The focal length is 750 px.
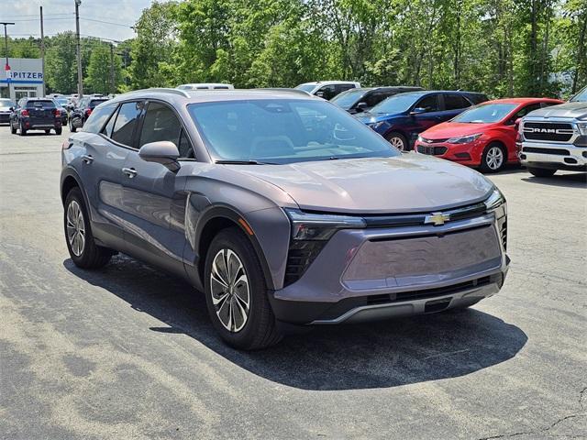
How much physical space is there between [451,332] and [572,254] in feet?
9.61

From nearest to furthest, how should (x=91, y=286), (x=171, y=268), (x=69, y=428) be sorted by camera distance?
(x=69, y=428) < (x=171, y=268) < (x=91, y=286)

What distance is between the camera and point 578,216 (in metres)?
9.66

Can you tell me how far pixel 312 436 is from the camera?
352 centimetres

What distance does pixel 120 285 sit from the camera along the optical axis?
257 inches

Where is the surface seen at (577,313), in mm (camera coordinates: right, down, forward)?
(2058, 675, 5453)

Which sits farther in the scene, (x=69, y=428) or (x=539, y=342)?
(x=539, y=342)

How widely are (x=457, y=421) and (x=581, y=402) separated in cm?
72

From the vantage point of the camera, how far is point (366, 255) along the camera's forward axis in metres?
4.18

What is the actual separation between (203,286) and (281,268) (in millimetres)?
933

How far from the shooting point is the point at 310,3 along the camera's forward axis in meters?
41.1

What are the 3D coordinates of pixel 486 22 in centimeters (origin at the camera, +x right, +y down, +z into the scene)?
(855, -875, 3331)

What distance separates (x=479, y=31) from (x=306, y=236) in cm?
3414

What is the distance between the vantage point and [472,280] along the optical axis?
4.55 m

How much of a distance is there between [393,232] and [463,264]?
0.57 m

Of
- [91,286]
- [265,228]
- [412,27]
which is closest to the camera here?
[265,228]

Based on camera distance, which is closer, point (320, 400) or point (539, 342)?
point (320, 400)

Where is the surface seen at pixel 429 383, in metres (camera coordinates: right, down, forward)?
(0.75, 0.90, 4.15)

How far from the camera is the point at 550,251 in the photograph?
7.56m

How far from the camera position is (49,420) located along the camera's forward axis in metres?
3.78

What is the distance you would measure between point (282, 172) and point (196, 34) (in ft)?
174

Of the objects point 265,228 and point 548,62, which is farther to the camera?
point 548,62

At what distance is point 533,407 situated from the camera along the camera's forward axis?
382cm
